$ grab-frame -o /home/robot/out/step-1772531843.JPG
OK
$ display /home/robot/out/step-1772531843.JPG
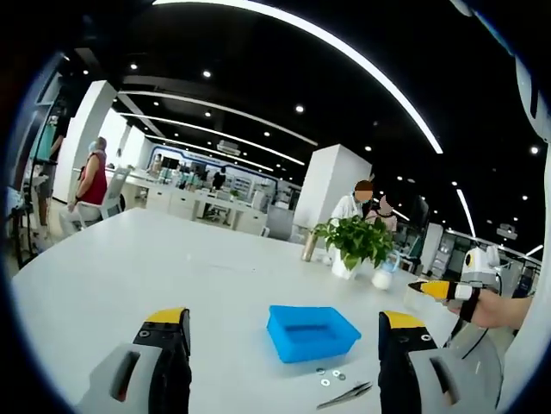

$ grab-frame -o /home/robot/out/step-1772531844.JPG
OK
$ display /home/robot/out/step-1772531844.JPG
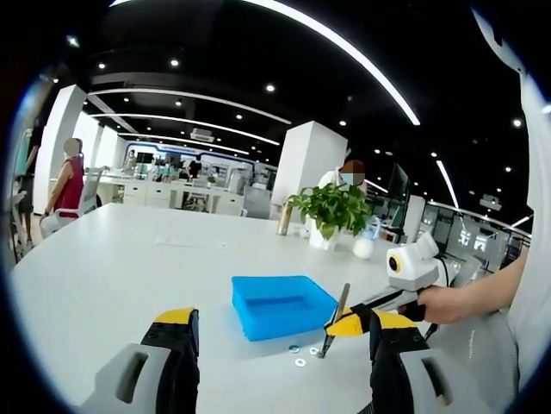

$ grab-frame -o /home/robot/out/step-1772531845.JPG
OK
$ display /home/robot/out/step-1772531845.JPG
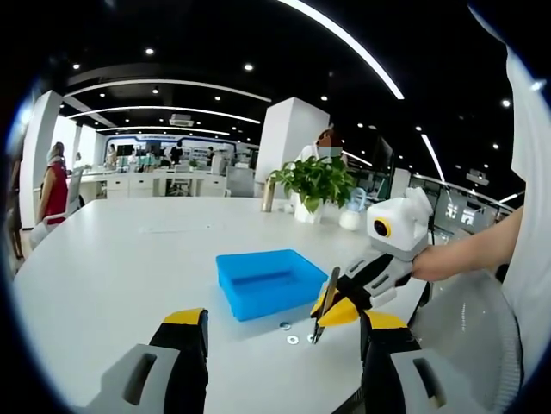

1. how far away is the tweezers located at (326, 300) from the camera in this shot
Estimated at 20 centimetres.
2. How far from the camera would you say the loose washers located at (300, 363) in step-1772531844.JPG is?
The camera is 20 centimetres from the loose washers located at (300, 363) in step-1772531844.JPG.
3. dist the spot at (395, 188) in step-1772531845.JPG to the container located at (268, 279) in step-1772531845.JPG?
They're about 599 centimetres apart.
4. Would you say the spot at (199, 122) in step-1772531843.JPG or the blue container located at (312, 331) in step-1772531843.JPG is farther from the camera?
My answer is the spot at (199, 122) in step-1772531843.JPG.
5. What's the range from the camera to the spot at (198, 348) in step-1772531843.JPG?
Somewhere near 22 centimetres.
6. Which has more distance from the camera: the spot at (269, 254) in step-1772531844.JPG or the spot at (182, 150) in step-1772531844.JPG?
The spot at (182, 150) in step-1772531844.JPG, it's more distant.
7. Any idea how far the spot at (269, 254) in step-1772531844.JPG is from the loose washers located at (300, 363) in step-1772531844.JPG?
Approximately 44 centimetres.
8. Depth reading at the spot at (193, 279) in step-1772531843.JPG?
Looks like 43 centimetres.
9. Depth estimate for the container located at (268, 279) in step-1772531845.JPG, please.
Somewhere near 35 centimetres.
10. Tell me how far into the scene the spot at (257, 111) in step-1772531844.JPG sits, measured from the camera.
Looks like 316 centimetres.
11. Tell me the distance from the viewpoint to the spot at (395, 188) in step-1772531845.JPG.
The spot at (395, 188) in step-1772531845.JPG sits about 502 centimetres away.
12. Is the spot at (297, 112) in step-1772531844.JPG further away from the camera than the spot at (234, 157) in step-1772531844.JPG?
no
